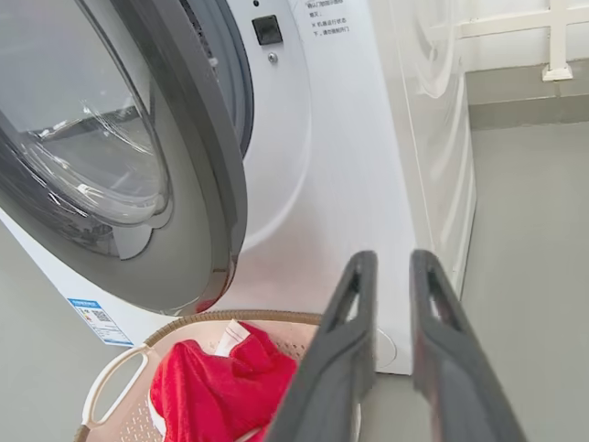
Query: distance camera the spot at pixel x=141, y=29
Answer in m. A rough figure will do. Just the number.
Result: 0.27
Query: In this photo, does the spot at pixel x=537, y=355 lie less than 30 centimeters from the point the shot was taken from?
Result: No.
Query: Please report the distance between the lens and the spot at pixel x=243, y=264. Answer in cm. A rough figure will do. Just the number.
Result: 57
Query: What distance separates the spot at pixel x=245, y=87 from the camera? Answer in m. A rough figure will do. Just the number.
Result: 0.45
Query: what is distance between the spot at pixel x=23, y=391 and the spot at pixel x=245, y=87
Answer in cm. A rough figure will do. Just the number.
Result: 77
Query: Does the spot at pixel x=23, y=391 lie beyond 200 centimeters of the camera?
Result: No.
